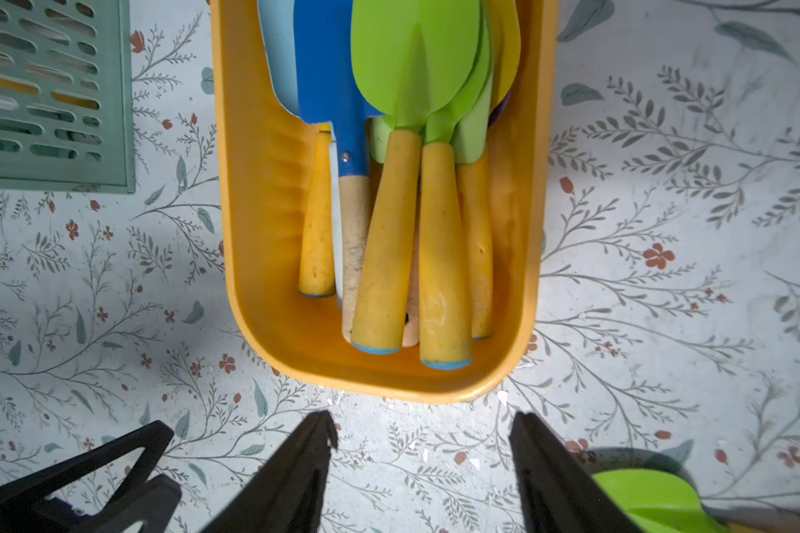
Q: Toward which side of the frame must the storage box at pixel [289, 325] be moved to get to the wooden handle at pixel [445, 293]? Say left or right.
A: Right
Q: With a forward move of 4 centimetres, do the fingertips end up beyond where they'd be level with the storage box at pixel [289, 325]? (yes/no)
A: No
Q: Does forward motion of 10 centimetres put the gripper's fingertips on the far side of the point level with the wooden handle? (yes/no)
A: Yes
